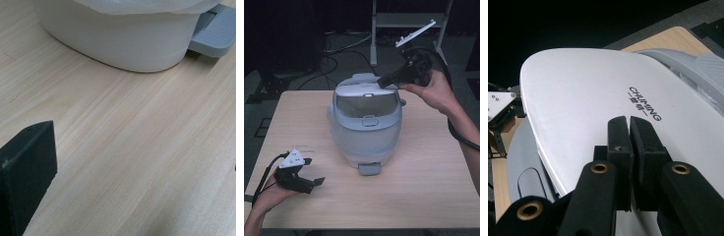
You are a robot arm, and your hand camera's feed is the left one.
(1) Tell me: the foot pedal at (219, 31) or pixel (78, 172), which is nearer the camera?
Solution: pixel (78, 172)
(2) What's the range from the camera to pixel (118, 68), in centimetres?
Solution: 21.6
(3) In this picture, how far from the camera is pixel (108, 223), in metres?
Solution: 0.143
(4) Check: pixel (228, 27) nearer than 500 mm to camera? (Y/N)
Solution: Y
